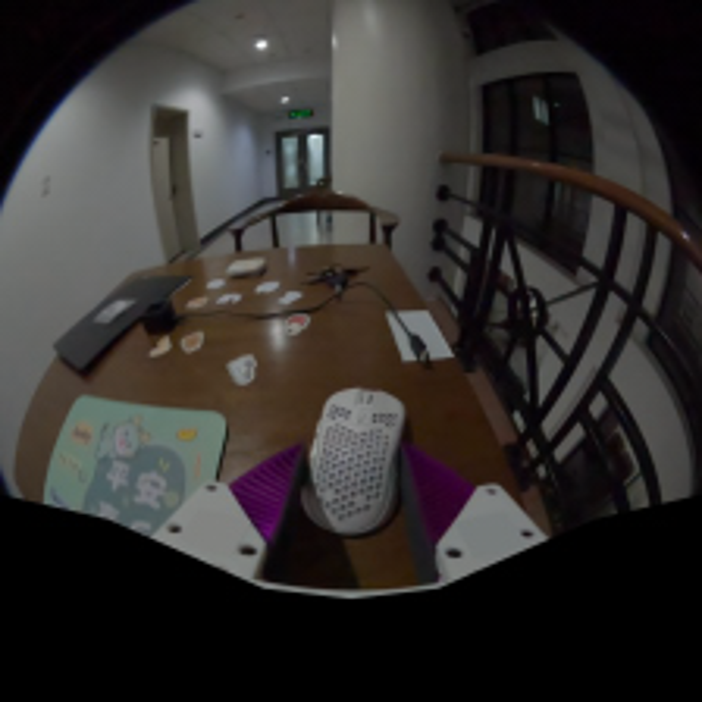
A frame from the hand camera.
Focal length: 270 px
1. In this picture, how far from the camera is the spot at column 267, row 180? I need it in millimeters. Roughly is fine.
5627 mm.
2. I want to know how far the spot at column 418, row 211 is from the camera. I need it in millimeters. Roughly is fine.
1277 mm.
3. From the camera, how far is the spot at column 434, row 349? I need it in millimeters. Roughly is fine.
306 mm.
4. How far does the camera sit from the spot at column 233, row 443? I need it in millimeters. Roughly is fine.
206 mm.
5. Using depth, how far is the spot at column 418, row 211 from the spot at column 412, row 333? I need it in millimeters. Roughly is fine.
1221 mm.
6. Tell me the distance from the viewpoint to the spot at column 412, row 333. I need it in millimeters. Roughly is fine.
320 mm.
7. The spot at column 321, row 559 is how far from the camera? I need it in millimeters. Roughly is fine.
136 mm.
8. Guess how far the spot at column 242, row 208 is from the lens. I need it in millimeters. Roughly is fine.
4848 mm.
